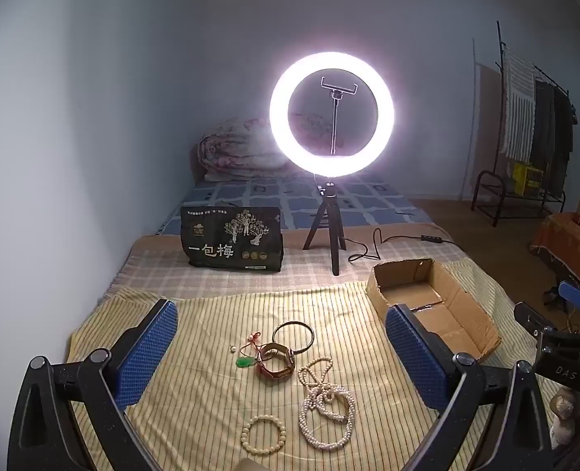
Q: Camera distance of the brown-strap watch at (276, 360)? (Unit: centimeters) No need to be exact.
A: 37 centimeters
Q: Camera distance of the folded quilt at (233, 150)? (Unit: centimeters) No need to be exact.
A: 118 centimeters
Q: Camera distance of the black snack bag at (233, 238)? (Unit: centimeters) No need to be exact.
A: 55 centimeters
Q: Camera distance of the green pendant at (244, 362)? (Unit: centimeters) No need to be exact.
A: 36 centimeters
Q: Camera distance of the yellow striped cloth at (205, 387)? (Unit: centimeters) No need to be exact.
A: 31 centimeters
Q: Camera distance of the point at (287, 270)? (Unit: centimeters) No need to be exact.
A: 59 centimeters
